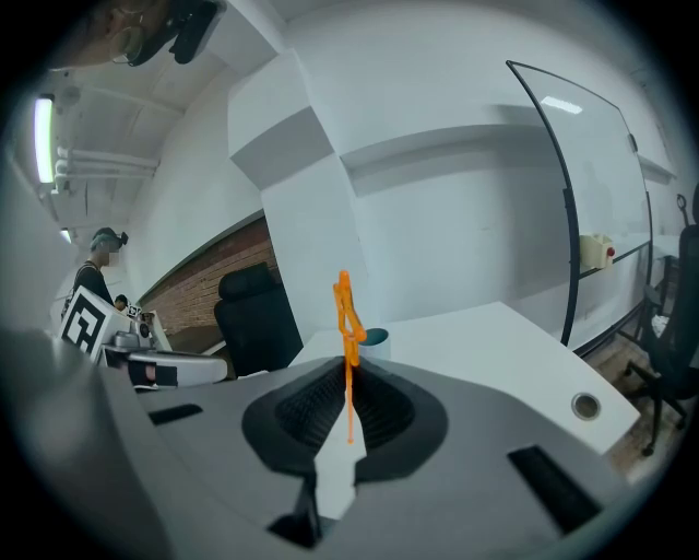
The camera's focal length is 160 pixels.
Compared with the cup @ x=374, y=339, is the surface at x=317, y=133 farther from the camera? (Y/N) Y.
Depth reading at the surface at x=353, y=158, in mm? 622 millimeters.
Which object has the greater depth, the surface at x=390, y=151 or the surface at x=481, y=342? The surface at x=390, y=151.
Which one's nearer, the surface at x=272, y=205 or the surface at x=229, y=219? The surface at x=272, y=205.
